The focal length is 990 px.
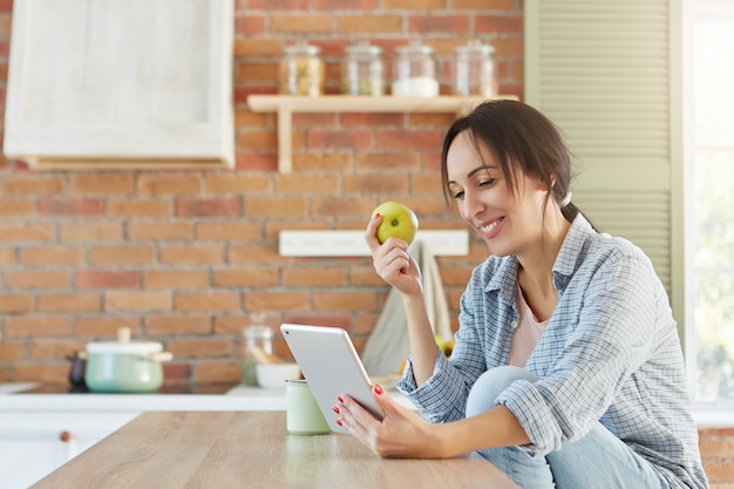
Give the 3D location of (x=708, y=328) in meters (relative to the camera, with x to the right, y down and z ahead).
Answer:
(1.19, 0.29, 3.44)

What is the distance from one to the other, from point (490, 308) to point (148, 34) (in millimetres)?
1761

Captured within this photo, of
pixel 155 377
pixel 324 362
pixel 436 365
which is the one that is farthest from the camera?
pixel 155 377

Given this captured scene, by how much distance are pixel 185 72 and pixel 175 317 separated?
83cm

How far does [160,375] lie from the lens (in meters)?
3.13

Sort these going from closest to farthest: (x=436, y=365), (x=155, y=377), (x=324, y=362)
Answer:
(x=324, y=362)
(x=436, y=365)
(x=155, y=377)

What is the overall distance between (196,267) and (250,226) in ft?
0.76

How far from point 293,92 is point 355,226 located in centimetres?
50

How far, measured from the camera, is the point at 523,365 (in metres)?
1.91

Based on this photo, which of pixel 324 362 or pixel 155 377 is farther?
pixel 155 377

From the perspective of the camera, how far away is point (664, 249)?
130 inches

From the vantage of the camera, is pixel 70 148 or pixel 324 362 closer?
pixel 324 362

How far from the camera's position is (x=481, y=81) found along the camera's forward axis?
10.8ft

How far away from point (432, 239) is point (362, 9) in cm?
83

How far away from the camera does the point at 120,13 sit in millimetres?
3211

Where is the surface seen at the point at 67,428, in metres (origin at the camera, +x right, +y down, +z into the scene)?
(-0.85, 0.52, 2.82)

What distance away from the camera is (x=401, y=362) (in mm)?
3170

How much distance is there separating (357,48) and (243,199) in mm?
644

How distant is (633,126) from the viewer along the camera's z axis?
3340 mm

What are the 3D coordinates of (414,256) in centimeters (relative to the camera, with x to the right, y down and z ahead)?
(16, 4, 334)

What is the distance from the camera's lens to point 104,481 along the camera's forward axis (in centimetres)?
127

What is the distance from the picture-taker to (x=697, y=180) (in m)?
3.46
